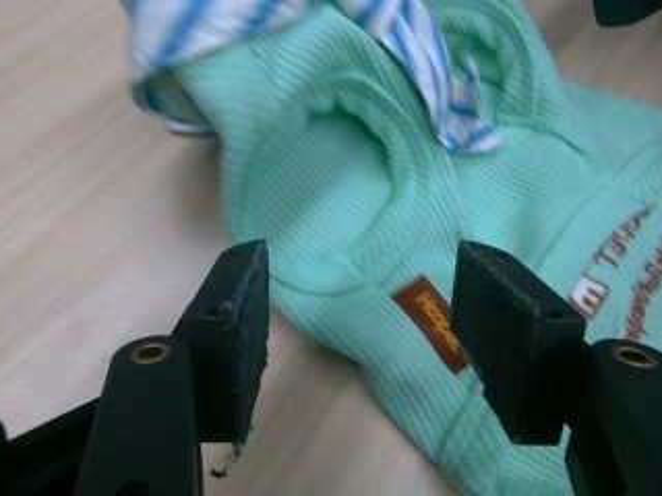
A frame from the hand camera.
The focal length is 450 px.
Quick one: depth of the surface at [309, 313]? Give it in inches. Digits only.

4.9

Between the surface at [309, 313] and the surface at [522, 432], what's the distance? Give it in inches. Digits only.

2.5

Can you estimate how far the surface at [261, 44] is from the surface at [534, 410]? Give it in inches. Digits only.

4.2

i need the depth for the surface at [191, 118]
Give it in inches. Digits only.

4.6

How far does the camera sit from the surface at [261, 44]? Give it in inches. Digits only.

4.7

